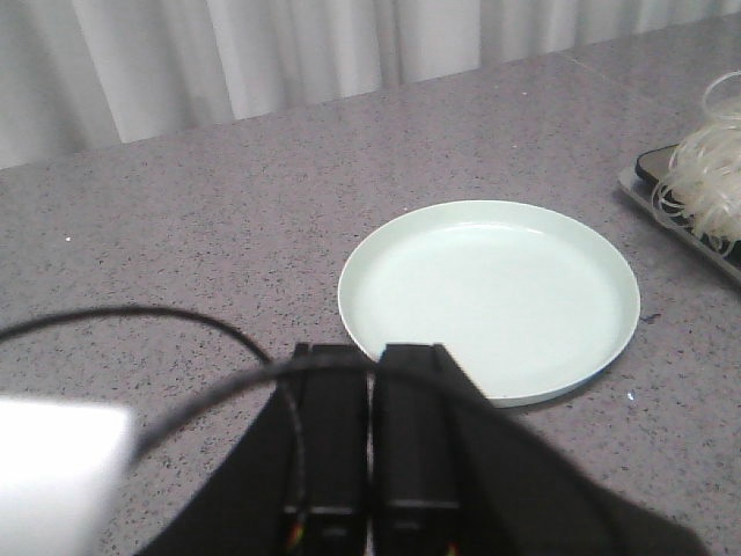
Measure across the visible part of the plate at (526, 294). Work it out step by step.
Real size ≈ 18.0 cm
Opposite edges: (357, 246), (626, 344)
Apparent size = √((626 - 357)² + (344 - 246)²) = 286 px
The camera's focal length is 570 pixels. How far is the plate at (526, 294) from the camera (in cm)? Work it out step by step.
Distance from the camera = focal length · real size / apparent size = 570 · 18.0 / 286 = 35.9 cm
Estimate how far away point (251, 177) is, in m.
0.536
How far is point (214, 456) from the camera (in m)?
0.301
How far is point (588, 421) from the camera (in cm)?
29.2
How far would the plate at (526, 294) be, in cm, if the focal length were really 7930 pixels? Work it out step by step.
Distance from the camera = focal length · real size / apparent size = 7930 · 18.0 / 286 = 499.1 cm
